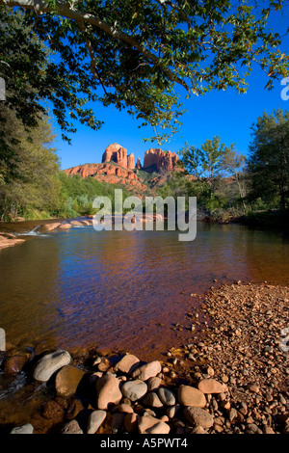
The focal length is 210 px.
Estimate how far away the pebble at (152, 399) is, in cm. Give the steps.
Opposite edges: (142, 403), (162, 403)
Actual span ~ 20.4 cm
Apparent span = 162 - 142 = 20 px
Distance = focal length * actual span / apparent span = 210 * 20.4 / 20 = 214.2 cm
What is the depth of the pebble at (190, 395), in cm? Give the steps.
Opposite edges: (177, 396), (205, 396)
Actual span ~ 28.6 cm
Apparent span = 205 - 177 = 28 px
Distance = focal length * actual span / apparent span = 210 * 28.6 / 28 = 214.5 cm
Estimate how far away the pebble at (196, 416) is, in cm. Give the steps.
Opposite edges: (183, 413), (213, 421)
Actual span ~ 29.6 cm
Apparent span = sqrt((213 - 183)**2 + (421 - 413)**2) = 31 px
Distance = focal length * actual span / apparent span = 210 * 29.6 / 31 = 200.5 cm
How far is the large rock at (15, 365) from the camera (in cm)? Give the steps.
Opposite edges: (3, 363), (25, 363)
Actual span ~ 29.2 cm
Apparent span = 25 - 3 = 22 px
Distance = focal length * actual span / apparent span = 210 * 29.2 / 22 = 278.7 cm
